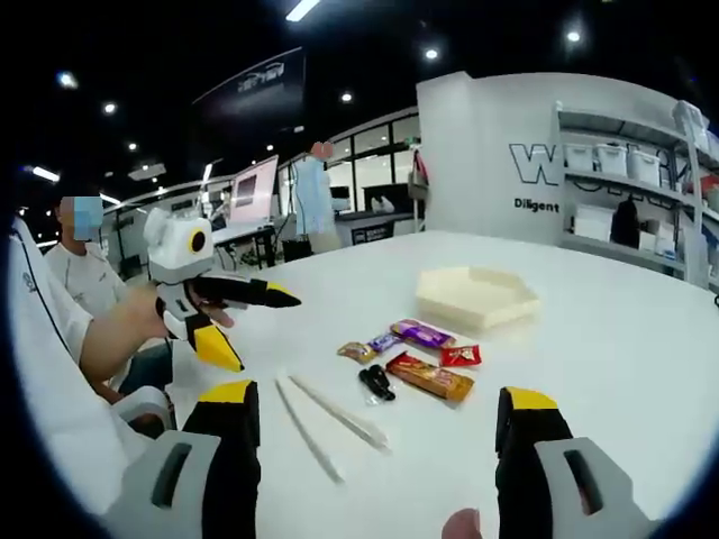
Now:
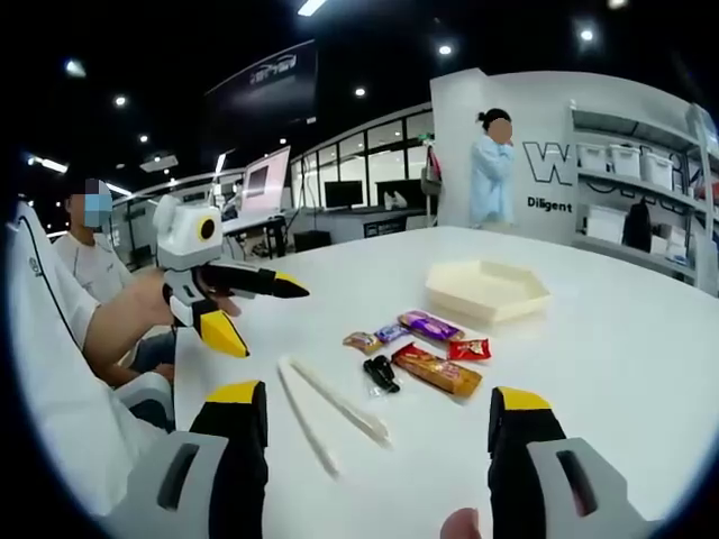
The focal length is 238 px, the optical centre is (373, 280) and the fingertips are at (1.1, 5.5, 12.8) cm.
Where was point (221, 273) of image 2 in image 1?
[213, 284]
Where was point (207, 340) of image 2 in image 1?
[202, 354]
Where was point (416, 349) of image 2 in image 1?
[409, 358]
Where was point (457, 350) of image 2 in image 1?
[449, 357]
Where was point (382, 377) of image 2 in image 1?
[378, 386]
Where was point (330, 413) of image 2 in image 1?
[329, 422]
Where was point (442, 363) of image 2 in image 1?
[434, 370]
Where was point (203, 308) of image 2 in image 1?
[197, 322]
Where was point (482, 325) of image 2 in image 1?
[472, 331]
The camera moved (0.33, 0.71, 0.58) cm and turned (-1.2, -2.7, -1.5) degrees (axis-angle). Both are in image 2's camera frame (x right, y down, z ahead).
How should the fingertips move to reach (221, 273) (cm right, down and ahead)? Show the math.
Match in image 1: (213, 284)
Lens distortion: too large to triangulate
Depth by eye ~ 23.2 cm
Right of the camera ~ -17.4 cm
Down from the camera ~ -0.8 cm
Offset = (right, down, depth) - fingertips = (-17.4, -0.8, 23.2) - (1.1, 5.5, 12.8) = (-18.5, -6.3, 10.4) cm
Between the fingers? no
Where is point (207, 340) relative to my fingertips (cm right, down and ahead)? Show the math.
Match in image 1: (202, 354)
Lens distortion: too large to triangulate
Depth by eye ~ 14.6 cm
Right of the camera ~ -12.8 cm
Down from the camera ~ 4.7 cm
Offset = (right, down, depth) - fingertips = (-12.8, 4.7, 14.6) - (1.1, 5.5, 12.8) = (-13.9, -0.8, 1.8) cm
Between the fingers? no
